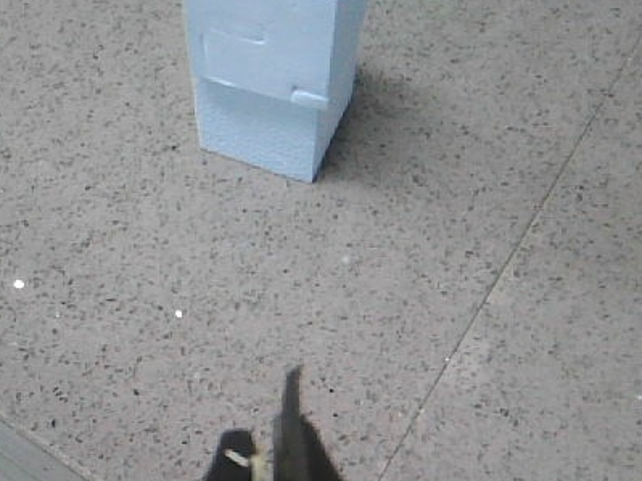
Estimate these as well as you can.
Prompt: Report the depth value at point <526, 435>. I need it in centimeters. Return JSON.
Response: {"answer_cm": 32.7}

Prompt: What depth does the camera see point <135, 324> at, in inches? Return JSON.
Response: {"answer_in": 13.3}

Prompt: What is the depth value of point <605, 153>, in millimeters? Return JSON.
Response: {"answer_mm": 406}

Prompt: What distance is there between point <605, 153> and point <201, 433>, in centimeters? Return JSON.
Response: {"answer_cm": 24.0}

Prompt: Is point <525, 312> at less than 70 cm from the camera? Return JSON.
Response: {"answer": true}

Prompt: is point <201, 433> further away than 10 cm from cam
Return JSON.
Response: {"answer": true}

